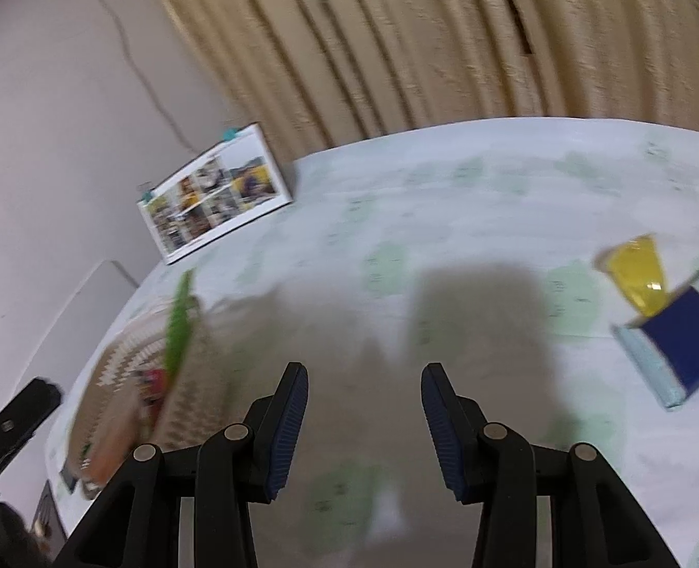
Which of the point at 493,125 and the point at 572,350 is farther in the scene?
the point at 493,125

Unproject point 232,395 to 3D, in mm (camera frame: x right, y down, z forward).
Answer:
(-97, 91, 238)

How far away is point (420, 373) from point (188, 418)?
5.80 inches

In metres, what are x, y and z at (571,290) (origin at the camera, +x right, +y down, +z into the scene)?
(0.147, 0.004, 0.174)

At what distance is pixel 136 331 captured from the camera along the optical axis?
258 mm

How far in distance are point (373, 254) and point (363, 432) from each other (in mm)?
167

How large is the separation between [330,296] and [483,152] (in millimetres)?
258

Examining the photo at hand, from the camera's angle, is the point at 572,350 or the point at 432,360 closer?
the point at 572,350

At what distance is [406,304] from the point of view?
0.761 feet

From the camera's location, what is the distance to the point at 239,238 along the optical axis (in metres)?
0.470

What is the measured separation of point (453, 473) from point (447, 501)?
0.080m

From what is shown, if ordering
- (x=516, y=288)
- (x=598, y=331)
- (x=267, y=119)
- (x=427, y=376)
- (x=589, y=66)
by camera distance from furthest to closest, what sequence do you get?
(x=267, y=119), (x=589, y=66), (x=516, y=288), (x=598, y=331), (x=427, y=376)

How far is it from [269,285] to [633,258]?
1.069 feet

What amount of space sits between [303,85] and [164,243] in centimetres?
66.6

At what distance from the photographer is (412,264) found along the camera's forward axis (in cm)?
26.1

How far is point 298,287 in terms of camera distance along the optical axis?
1.010 feet

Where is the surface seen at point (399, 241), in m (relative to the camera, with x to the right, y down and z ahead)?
(0.046, -0.039, 0.291)

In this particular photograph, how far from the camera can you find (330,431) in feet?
0.594

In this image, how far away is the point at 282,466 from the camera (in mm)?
76

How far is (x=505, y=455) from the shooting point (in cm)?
6.4

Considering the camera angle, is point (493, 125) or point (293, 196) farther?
point (293, 196)

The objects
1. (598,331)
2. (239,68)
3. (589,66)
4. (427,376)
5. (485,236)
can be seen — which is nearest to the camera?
(427,376)

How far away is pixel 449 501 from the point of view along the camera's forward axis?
0.405 feet
